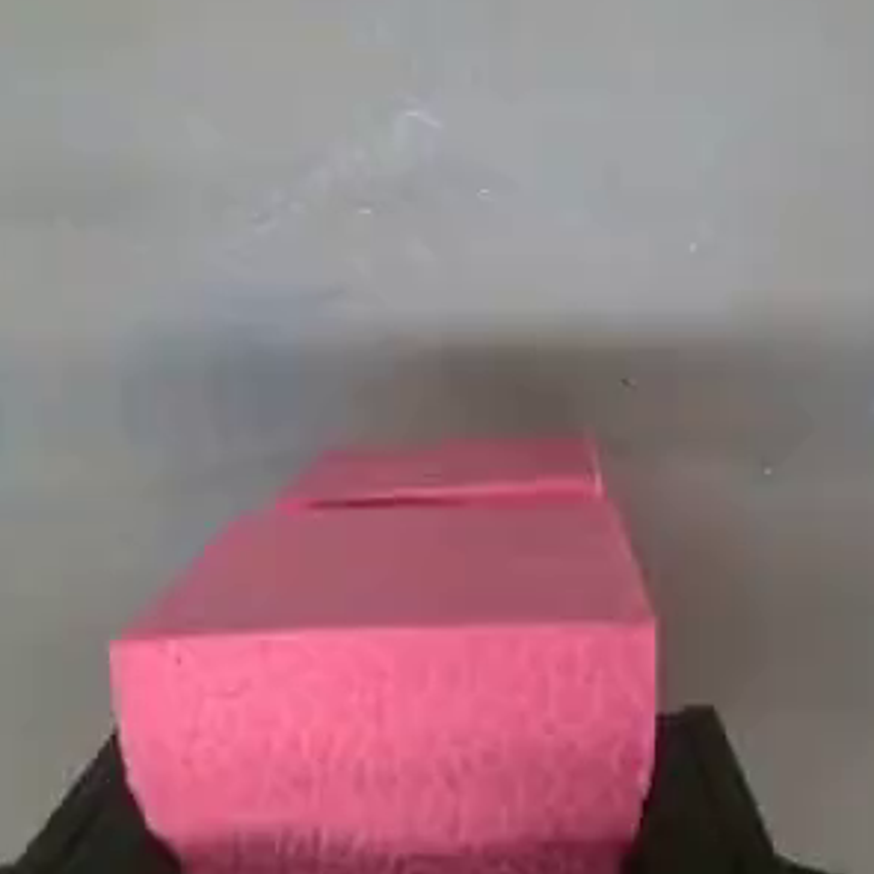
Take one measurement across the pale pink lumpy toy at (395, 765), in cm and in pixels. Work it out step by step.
Actual span ≈ 5.3 cm
Opposite edges: (128, 765), (650, 765)
Apparent span = 650 - 128 = 522 px
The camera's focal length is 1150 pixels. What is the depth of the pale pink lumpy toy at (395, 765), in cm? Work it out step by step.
Distance = focal length * actual span / apparent span = 1150 * 5.3 / 522 = 11.7 cm
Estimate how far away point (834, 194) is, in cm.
26.1
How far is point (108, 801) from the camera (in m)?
0.12
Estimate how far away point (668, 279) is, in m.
0.26
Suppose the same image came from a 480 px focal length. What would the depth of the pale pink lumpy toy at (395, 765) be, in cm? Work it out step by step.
Distance = focal length * actual span / apparent span = 480 * 5.3 / 522 = 4.9 cm
